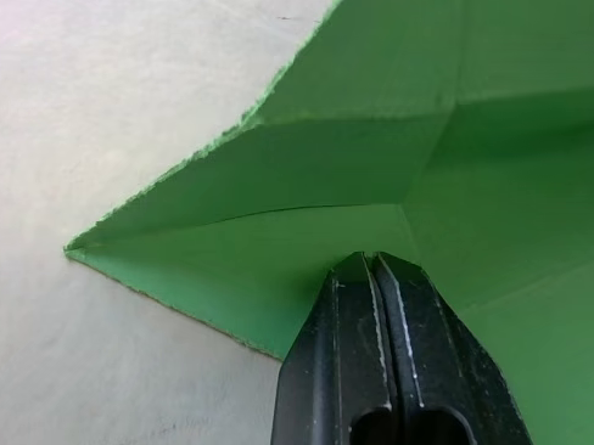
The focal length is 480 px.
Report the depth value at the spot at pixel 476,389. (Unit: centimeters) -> 5.9
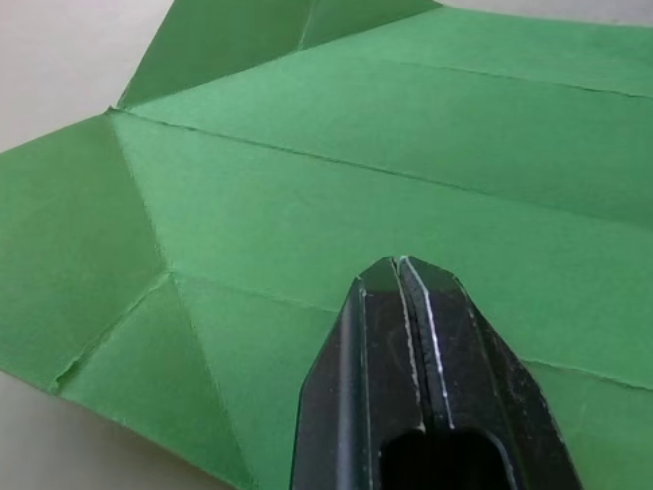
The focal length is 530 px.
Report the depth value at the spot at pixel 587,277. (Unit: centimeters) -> 9.8
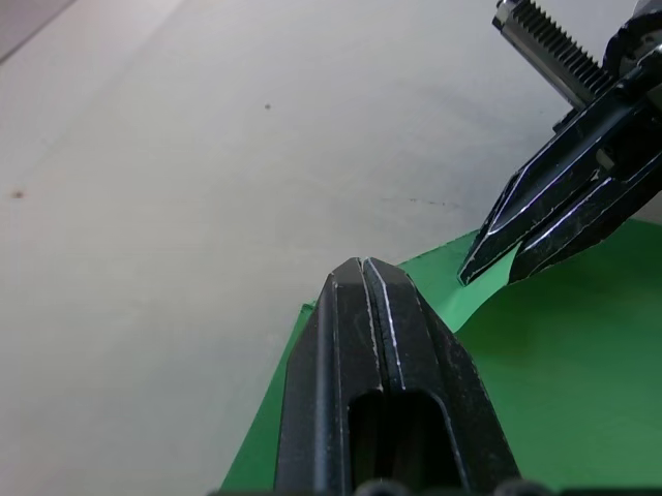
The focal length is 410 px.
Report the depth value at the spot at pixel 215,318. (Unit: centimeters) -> 12.7
